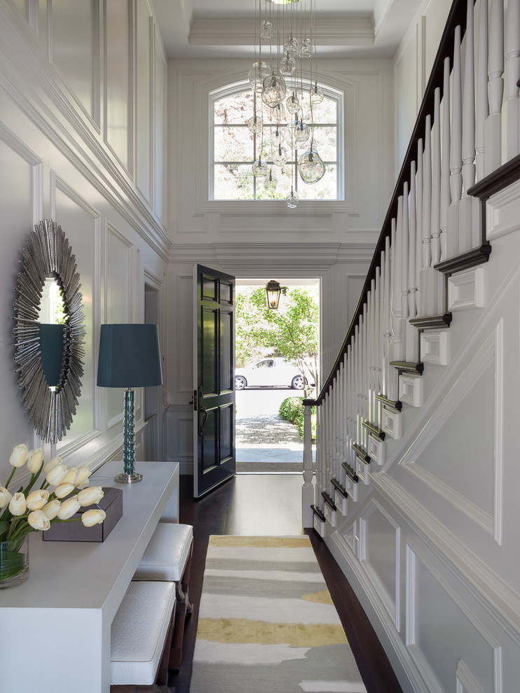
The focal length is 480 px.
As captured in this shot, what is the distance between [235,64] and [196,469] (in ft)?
15.2

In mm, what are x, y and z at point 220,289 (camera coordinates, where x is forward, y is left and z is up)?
(5160, 429, 619)

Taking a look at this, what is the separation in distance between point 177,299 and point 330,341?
6.09ft

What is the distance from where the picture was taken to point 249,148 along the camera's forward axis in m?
5.81

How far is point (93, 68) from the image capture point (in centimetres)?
265

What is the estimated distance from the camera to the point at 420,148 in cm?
189

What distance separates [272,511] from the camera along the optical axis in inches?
170

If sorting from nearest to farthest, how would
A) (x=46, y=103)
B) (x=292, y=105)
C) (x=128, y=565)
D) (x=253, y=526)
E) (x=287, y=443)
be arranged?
(x=128, y=565)
(x=46, y=103)
(x=292, y=105)
(x=253, y=526)
(x=287, y=443)

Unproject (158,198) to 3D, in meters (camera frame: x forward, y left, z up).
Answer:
(4.88, 1.04, 1.52)

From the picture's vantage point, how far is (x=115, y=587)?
132 centimetres

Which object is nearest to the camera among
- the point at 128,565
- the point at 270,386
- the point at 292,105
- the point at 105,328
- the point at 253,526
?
the point at 128,565

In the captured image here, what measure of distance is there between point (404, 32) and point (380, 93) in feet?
2.09

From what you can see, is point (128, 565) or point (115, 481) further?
point (115, 481)

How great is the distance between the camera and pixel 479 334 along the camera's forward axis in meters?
1.43

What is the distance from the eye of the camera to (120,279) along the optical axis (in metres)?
3.34

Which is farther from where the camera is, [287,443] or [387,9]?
[287,443]

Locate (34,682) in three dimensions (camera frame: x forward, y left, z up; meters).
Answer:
(1.19, 0.56, -0.84)

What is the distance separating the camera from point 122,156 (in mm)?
3301

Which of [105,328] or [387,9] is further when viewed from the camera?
[387,9]

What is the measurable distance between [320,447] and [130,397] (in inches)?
69.4

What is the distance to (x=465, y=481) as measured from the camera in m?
1.57

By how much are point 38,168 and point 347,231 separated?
4.18m

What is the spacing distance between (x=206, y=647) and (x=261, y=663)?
292 millimetres
